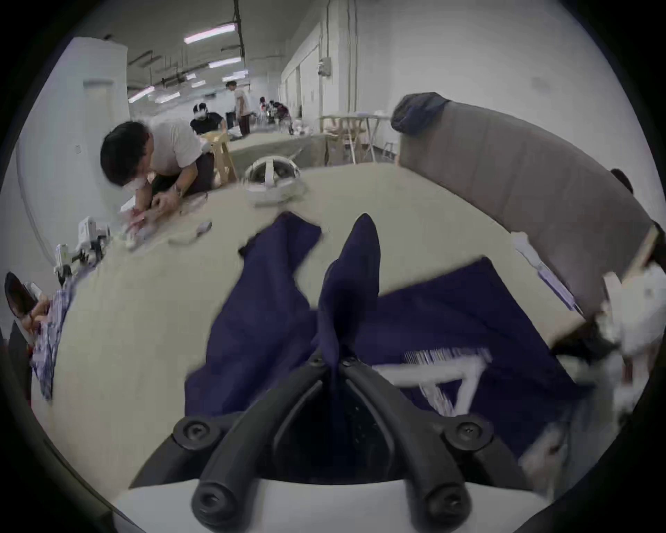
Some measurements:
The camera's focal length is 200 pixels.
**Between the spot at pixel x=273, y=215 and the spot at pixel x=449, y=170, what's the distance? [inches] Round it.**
27 in

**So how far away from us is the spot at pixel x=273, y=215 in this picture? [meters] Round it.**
0.52 m

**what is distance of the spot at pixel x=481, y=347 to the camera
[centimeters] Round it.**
23 cm

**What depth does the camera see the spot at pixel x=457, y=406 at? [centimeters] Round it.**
18 cm

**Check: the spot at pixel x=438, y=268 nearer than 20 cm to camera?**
nope

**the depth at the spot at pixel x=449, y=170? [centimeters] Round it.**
65 cm

